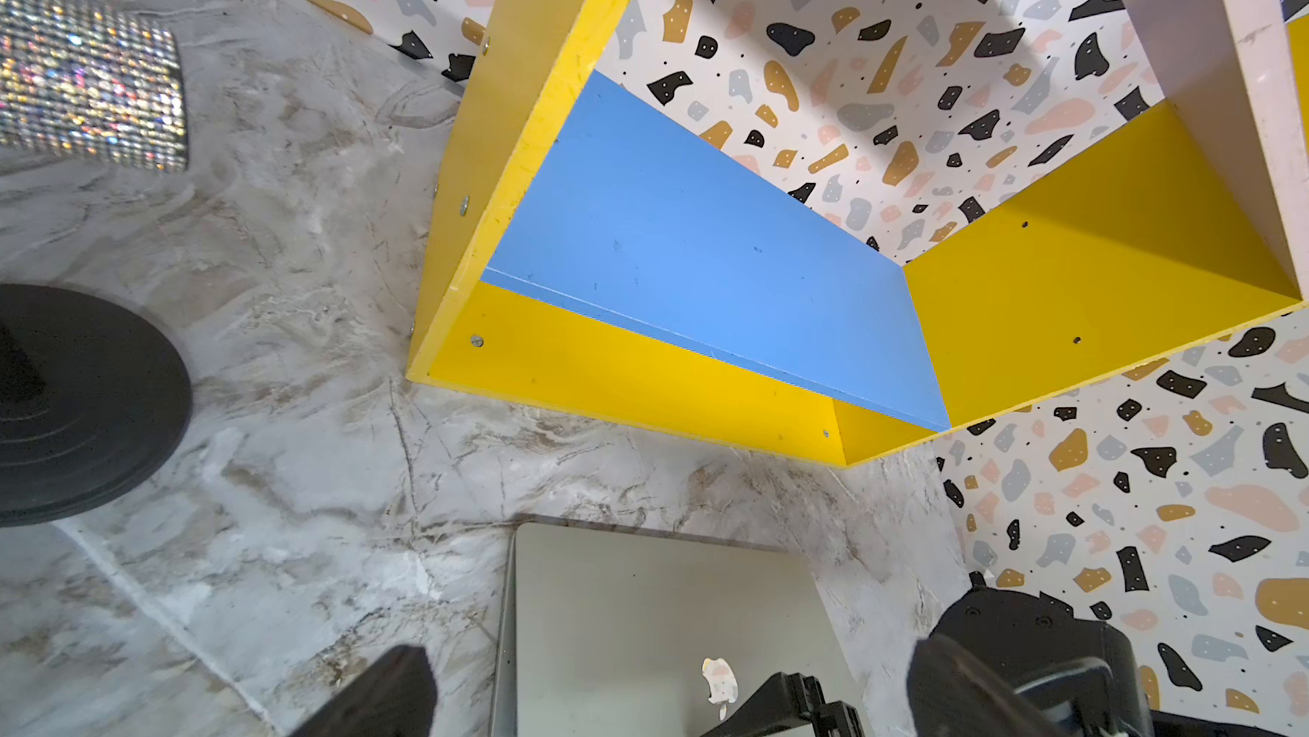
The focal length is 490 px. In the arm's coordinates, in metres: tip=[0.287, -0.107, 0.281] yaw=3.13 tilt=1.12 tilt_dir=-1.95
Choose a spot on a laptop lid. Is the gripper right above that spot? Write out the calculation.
Laptop lid: pixel (627, 651)
Where the gripper would land: (393, 686)
Error right in the picture: about 0.147 m
Error up in the picture: about 0.022 m
Picture right, in the arm's axes = (cos(yaw), sin(yaw)) = (cos(3.13), sin(3.13)) = (-1.000, 0.012)
Picture up, in the arm's axes = (-sin(yaw), cos(yaw)) = (-0.012, -1.000)
Move = error right * picture right + error up * picture up = 0.147 * (-1.000, 0.012) + 0.022 * (-0.012, -1.000) = (-0.147, -0.020) m
Target = tip + move = (0.287, -0.107) + (-0.147, -0.020) = (0.140, -0.127) m
Length of the move = sqrt((-0.147)^2 + (-0.020)^2) = 0.148 m
Lined up (within 0.02 m)? 0.148 >= 0.02, so no
